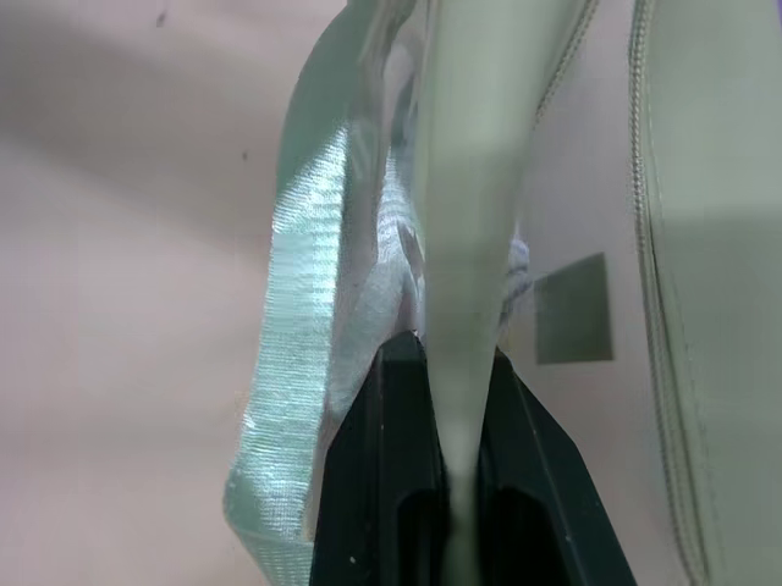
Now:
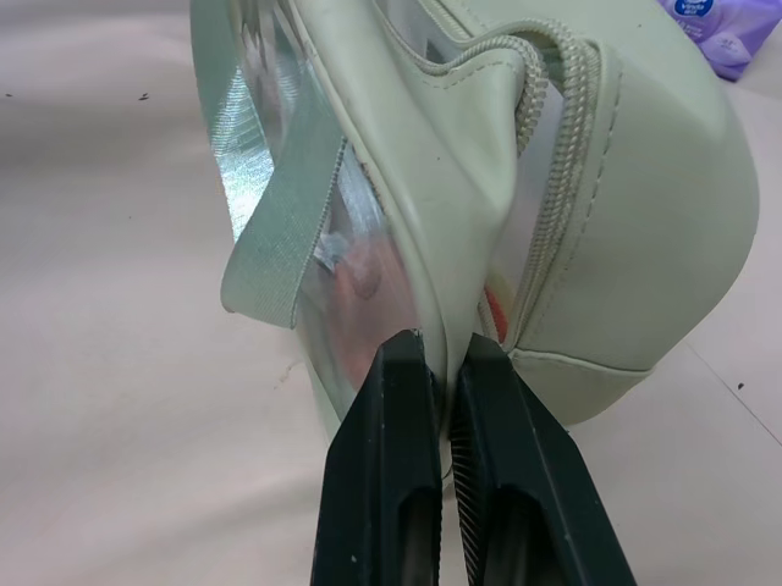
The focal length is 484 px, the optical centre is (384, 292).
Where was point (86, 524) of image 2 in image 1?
[27, 512]
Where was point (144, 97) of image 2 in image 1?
[161, 17]
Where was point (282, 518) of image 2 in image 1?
[197, 547]
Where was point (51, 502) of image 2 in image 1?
[0, 484]
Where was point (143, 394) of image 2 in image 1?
[98, 399]
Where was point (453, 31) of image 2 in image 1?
hidden
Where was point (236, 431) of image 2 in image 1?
[175, 456]
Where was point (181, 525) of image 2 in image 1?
[109, 532]
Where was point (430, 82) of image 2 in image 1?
hidden
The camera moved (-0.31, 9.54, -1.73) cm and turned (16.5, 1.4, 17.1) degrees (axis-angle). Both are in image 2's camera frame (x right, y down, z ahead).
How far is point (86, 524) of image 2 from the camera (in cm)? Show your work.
Match in image 1: (27, 512)
Lens distortion: small
Corrected for the turn = (27, 512) rotated by (-16.5, -1.4, -17.1) degrees = (43, 854)
Disparity in y = 854 - 524 = 330 px
Pixels from centre = 854 - 292 = 562 px
Depth = (focal length * move down - pixels from centre * move ahead) / disparity = (484 * 9.54 - 562 * (-1.73)) / 330 = (4617.36 - (-972.26)) / 330 = 5589.62 / 330 = 16.9 cm
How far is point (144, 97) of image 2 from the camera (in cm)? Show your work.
Match in image 1: (161, 17)
Lens distortion: small
Corrected for the turn = (161, 17) rotated by (-16.5, -1.4, -17.1) degrees = (122, 245)
Disparity in y = 245 - 97 = 148 px
Pixels from centre = 245 - 292 = -47 px
Depth = (focal length * move down - pixels from centre * move ahead) / disparity = (484 * 9.54 - (-47) * (-1.73)) / 148 = (4617.36 - 81.31) / 148 = 4536.05 / 148 = 30.6 cm
